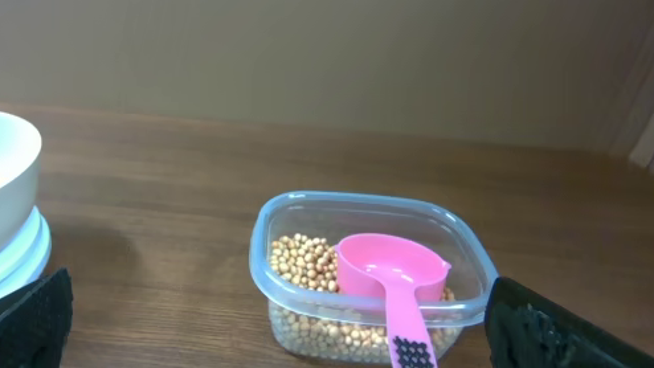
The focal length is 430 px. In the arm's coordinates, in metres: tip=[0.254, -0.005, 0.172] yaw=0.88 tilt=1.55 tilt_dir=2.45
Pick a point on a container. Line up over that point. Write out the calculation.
Container: pixel (327, 215)
Spot straight below the gripper: below the picture
Gap right in the picture ≈ 0.048 m
Gap up in the picture ≈ 0.215 m
Picture right, in the arm's axes = (cos(yaw), sin(yaw)) = (cos(0.88), sin(0.88)) = (0.637, 0.771)
Picture up, in the arm's axes = (-sin(yaw), cos(yaw)) = (-0.771, 0.637)
Move = gap right × picture right + gap up × picture up = 0.048 × (0.637, 0.771) + 0.215 × (-0.771, 0.637) = (-0.135, 0.174) m
New position = tip + move = (0.254, -0.005) + (-0.135, 0.174) = (0.119, 0.169) m
Distance to move = √((-0.135)² + 0.174²) = 0.220 m
Lined up already (within 0.02 m)? 0.220 ≥ 0.02, so no
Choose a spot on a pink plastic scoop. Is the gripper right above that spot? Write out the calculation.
Pink plastic scoop: pixel (392, 268)
Spot straight below the gripper: below the picture
Gap right in the picture ≈ 0.096 m
Gap up in the picture ≈ 0.178 m
Picture right, in the arm's axes = (cos(yaw), sin(yaw)) = (cos(0.88), sin(0.88)) = (0.637, 0.771)
Picture up, in the arm's axes = (-sin(yaw), cos(yaw)) = (-0.771, 0.637)
Move = gap right × picture right + gap up × picture up = 0.096 × (0.637, 0.771) + 0.178 × (-0.771, 0.637) = (-0.076, 0.187) m
New position = tip + move = (0.254, -0.005) + (-0.076, 0.187) = (0.178, 0.182) m
Distance to move = √((-0.076)² + 0.187²) = 0.202 m
Lined up (within 0.02 m)? 0.202 ≥ 0.02, so no
